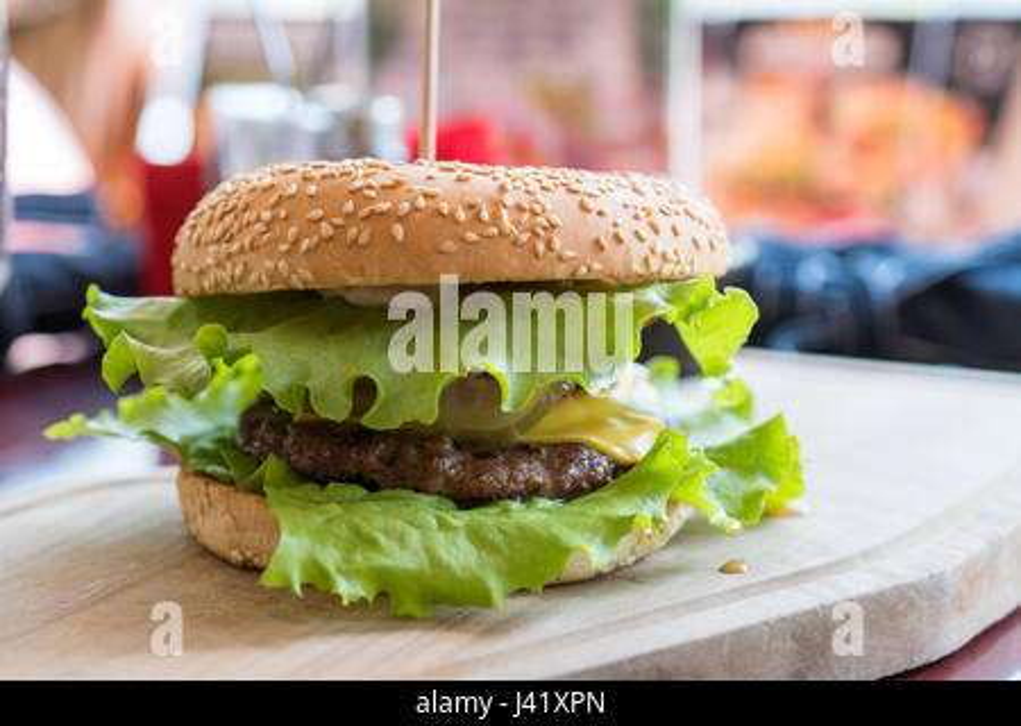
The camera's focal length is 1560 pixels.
Compute the depth of the top bun @ 441,228 in camera coordinates. Answer in cm. Digits only.

30.0

Compute the depth of the hamburger @ 443,377 in camera coordinates. Answer in cm. Digits only.

29.7

Compute the depth of the melted cheese slice @ 600,427 in camera coordinates. Answer in cm. Digits only.

33.2

Compute the depth of the bottom bun @ 259,532 in camera coordinates. Answer in cm. Digits only.

31.8

Compute the depth of the grilled beef patty @ 425,461 in camera coordinates. Answer in cm. Digits only.

31.6

Compute the depth of point 91,593 in camera coordinates. Answer in cm. Digits only.

31.5

Give me the range from the camera to point 625,243. Answer in cm. Digits only.

31.2

